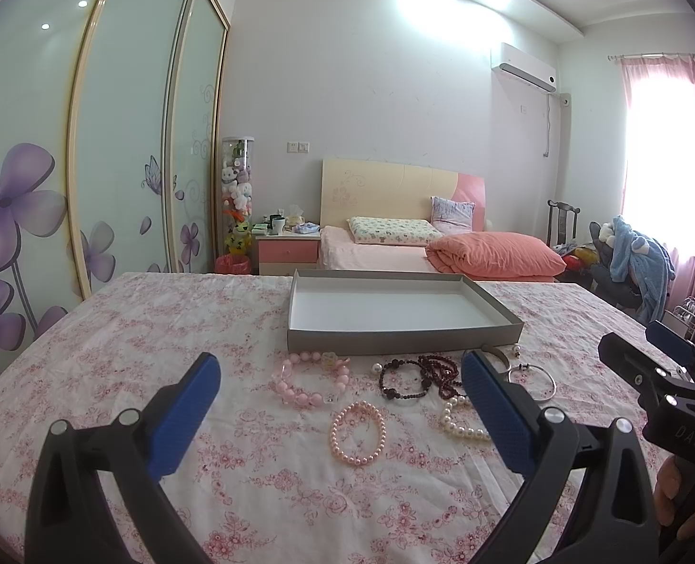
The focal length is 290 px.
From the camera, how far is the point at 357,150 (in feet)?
7.334

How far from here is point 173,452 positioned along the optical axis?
6.2 centimetres

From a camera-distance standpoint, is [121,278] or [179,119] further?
[179,119]

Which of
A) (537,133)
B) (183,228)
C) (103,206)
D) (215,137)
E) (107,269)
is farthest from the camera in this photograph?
(537,133)

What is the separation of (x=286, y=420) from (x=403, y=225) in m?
2.076

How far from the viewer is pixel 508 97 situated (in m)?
2.188

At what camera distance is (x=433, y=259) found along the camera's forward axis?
1697 millimetres

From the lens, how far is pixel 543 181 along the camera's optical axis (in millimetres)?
2565

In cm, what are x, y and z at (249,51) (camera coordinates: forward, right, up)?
(176.9, -80.8, 191.1)

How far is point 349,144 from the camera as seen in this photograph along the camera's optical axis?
7.254 ft

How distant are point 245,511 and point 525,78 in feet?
11.448

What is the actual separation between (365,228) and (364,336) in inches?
69.76

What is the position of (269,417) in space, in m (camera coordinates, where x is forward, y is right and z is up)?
(0.241, -0.070, -0.124)

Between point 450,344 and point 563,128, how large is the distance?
139.50 inches

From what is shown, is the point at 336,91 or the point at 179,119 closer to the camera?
the point at 179,119

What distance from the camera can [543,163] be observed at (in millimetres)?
2495

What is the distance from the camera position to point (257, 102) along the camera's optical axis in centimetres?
196.2

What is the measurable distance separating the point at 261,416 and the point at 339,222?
2.181 m

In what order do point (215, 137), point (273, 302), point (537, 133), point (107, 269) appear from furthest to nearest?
point (537, 133)
point (215, 137)
point (107, 269)
point (273, 302)

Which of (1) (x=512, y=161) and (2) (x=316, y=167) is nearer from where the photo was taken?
(2) (x=316, y=167)

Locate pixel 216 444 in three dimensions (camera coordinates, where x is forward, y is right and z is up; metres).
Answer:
(0.200, -0.109, -0.137)

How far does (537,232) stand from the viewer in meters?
2.777

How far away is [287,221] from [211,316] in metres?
1.900
